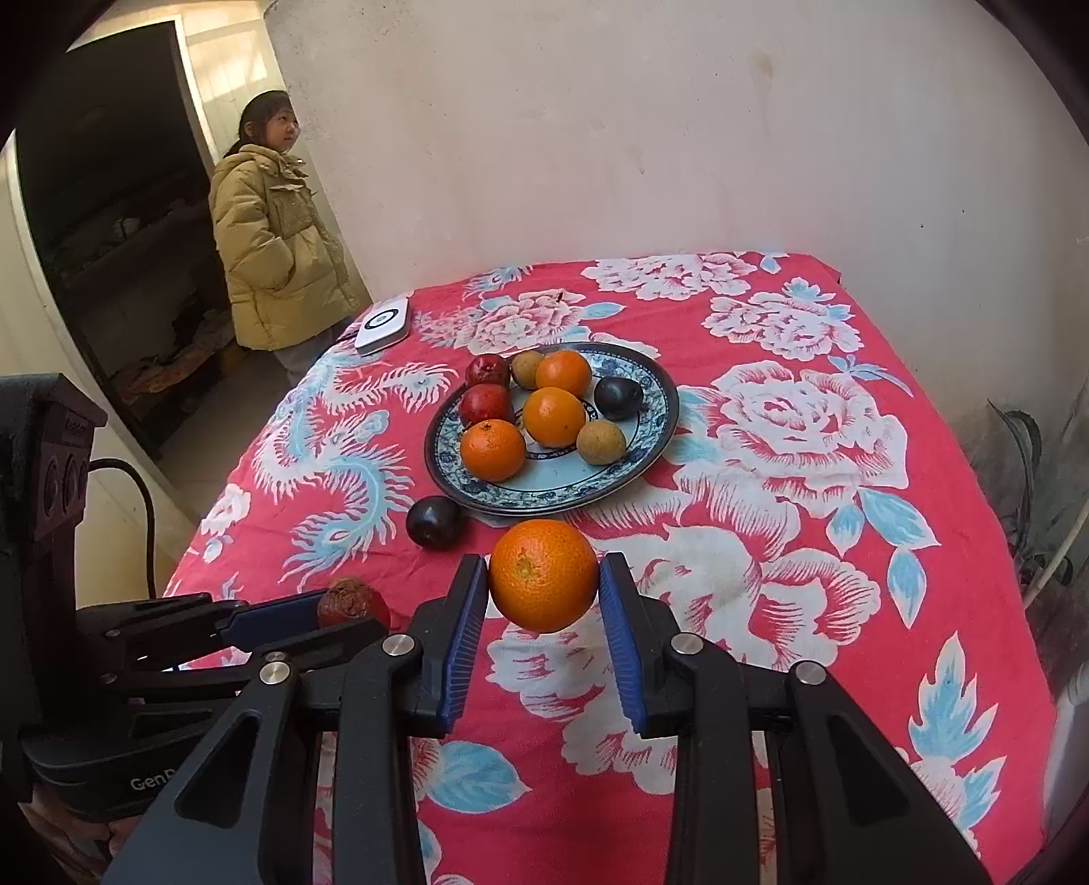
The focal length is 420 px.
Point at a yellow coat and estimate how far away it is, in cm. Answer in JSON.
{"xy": [289, 290], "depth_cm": 77.9}
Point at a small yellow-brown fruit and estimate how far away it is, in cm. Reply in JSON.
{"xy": [603, 444], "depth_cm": 20.0}
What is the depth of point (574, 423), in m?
0.21
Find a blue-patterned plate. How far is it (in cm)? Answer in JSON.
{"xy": [553, 480], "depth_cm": 21.4}
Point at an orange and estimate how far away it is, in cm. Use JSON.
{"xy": [542, 570], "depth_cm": 11.0}
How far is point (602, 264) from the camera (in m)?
0.42
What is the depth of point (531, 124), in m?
0.33
